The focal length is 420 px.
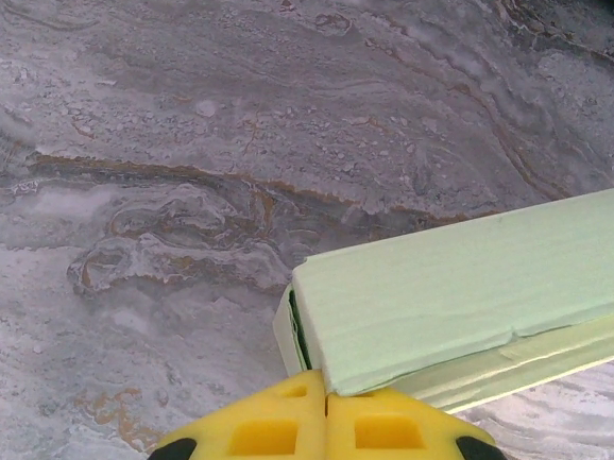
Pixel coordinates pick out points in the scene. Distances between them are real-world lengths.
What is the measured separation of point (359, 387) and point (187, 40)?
22.3cm

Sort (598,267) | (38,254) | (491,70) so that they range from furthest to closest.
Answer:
(491,70) > (38,254) > (598,267)

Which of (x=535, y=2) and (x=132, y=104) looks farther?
(x=535, y=2)

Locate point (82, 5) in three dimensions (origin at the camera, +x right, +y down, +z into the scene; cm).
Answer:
(-12.5, -12.5, 23.6)

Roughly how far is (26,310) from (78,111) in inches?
4.05

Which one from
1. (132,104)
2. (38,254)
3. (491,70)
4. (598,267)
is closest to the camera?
(598,267)

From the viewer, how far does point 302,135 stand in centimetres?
22.9

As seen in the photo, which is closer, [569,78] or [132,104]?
[132,104]

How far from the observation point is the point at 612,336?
0.337 ft

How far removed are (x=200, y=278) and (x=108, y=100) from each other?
4.24 inches

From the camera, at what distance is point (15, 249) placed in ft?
0.64

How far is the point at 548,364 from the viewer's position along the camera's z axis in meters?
0.10

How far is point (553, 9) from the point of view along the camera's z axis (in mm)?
275

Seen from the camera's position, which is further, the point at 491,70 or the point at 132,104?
the point at 491,70

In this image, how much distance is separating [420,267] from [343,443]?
5.1cm

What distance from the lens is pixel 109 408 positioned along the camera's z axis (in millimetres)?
182

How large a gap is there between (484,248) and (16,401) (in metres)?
0.20

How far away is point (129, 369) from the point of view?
0.19 metres

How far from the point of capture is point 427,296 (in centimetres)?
9.4

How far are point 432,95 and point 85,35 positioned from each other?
198mm

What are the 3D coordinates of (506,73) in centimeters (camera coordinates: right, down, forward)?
(12.4, -9.7, 25.6)

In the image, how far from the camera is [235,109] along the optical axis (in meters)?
0.23

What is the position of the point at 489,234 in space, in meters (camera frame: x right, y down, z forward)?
(0.048, 0.001, 0.109)
